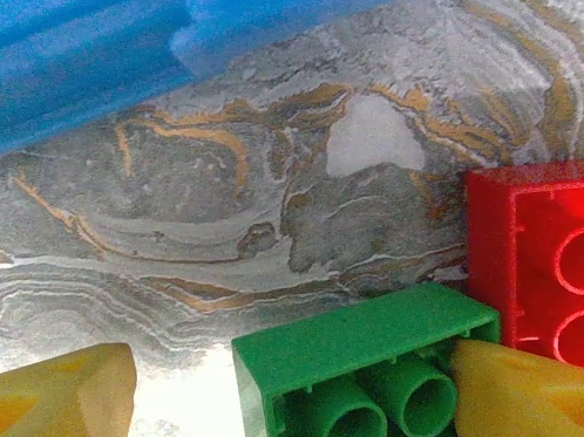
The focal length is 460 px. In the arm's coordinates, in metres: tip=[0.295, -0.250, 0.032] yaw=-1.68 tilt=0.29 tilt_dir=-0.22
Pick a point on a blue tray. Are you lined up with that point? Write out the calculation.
Blue tray: pixel (138, 7)
Going straight down, the gripper lands at: (290, 368)
Gap right in the image ≈ -0.015 m
Gap up in the image ≈ 0.060 m
Image right, in the arm's axes = (cos(yaw), sin(yaw)) = (cos(-1.68), sin(-1.68)) = (-0.109, -0.994)
Image up, in the arm's axes = (-sin(yaw), cos(yaw)) = (0.994, -0.109)
Move = gap right × image right + gap up × image up = -0.015 × (-0.109, -0.994) + 0.060 × (0.994, -0.109) = (0.061, 0.008) m
New position = tip + move = (0.295, -0.250) + (0.061, 0.008) = (0.356, -0.242) m
Distance to move = √(0.061² + 0.008²) = 0.062 m
Lined up (within 0.02 m)? 0.062 ≥ 0.02, so no
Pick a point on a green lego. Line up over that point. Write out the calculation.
Green lego: pixel (360, 364)
Going straight down, the gripper lands at: (290, 368)
Gap right in the image ≈ 0.012 m
Gap up in the image ≈ 0.006 m
Image right, in the arm's axes = (cos(yaw), sin(yaw)) = (cos(-1.68), sin(-1.68)) = (-0.109, -0.994)
Image up, in the arm's axes = (-sin(yaw), cos(yaw)) = (0.994, -0.109)
Move = gap right × image right + gap up × image up = 0.012 × (-0.109, -0.994) + 0.006 × (0.994, -0.109) = (0.005, -0.013) m
New position = tip + move = (0.295, -0.250) + (0.005, -0.013) = (0.300, -0.263) m
Distance to move = √(0.005² + (-0.013)²) = 0.014 m
Lined up already (within 0.02 m)? 0.014 < 0.02, so yes
